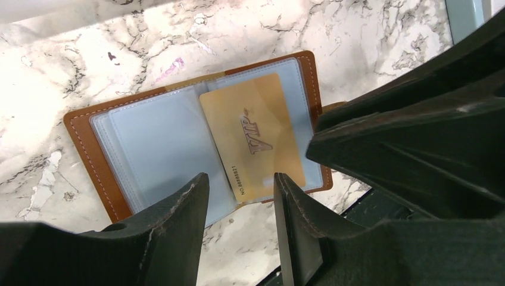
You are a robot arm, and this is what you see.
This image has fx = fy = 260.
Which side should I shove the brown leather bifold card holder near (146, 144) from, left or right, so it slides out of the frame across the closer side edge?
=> right
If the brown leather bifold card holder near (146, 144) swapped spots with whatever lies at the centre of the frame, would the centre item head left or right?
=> left
